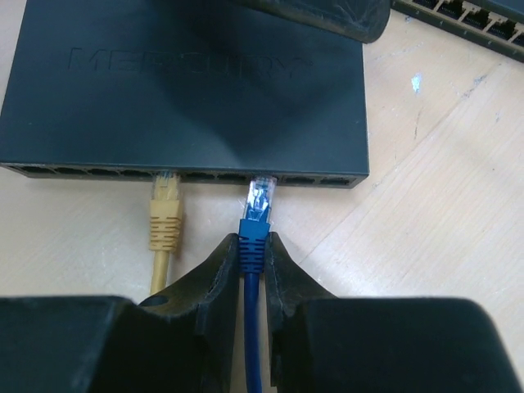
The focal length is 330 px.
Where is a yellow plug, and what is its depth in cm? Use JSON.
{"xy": [165, 214], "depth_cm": 13.9}
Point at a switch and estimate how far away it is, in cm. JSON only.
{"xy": [180, 90], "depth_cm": 14.5}
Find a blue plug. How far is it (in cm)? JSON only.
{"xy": [259, 199], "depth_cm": 14.4}
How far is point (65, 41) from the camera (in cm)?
14.9
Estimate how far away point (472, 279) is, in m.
0.151
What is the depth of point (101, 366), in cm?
3.1
